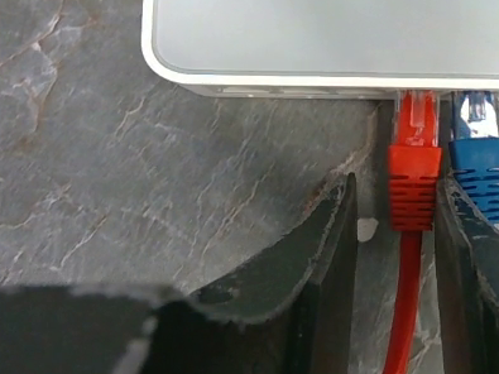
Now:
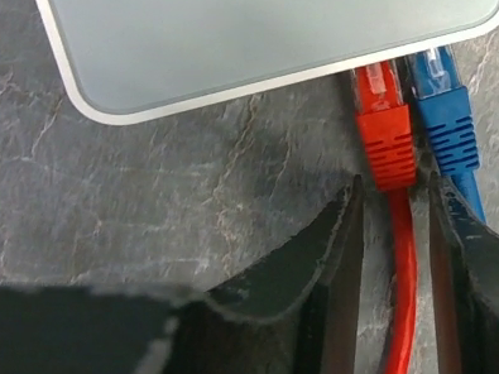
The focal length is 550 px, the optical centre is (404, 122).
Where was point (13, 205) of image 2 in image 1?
hidden
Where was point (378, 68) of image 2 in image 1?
moved
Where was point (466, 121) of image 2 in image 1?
moved
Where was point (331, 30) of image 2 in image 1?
moved
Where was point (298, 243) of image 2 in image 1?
on the gripper
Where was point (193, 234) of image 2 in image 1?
out of view
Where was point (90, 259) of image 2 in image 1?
out of view
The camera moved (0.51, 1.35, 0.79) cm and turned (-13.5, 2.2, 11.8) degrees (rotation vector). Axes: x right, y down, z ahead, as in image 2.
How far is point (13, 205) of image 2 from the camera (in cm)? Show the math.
In image 1: hidden, so can't triangulate
Depth by eye ~ 13.8 cm
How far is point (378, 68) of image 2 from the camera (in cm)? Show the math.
In image 1: it moved, so can't triangulate
Depth by eye ~ 13.7 cm
